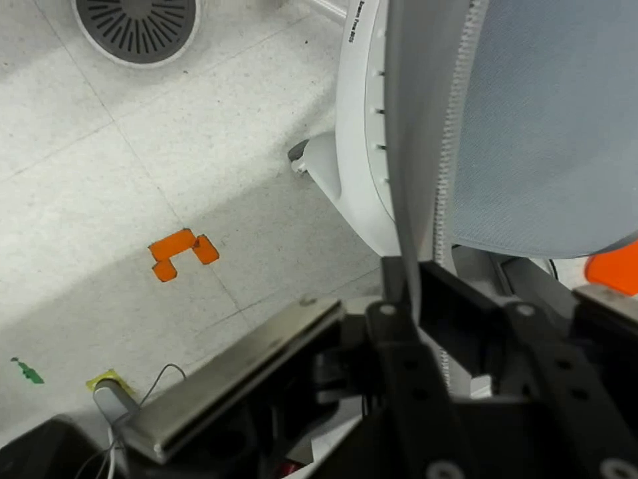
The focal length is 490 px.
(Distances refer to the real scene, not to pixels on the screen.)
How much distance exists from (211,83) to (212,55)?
0.056m

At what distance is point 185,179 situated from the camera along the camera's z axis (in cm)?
111.4

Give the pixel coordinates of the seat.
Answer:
(563, 126)

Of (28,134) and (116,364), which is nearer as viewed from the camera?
(28,134)

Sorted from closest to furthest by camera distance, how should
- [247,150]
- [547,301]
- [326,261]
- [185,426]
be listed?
[185,426]
[547,301]
[247,150]
[326,261]

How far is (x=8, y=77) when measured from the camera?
3.293 ft

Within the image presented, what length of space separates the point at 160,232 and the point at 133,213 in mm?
72

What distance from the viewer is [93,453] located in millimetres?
1285

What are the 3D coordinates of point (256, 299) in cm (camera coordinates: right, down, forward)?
(-15.7, 15.2, 124.0)

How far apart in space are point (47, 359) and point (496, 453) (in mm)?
1372

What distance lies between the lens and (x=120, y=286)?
3.890 ft

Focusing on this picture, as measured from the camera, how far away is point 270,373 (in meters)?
0.103

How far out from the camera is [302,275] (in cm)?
123.1

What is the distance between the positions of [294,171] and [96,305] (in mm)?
581

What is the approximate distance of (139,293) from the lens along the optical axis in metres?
1.198

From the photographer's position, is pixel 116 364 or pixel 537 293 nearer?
pixel 537 293

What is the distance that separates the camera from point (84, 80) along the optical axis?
102.0 centimetres

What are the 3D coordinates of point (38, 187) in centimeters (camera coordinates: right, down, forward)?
(-61.5, -11.5, 108.5)
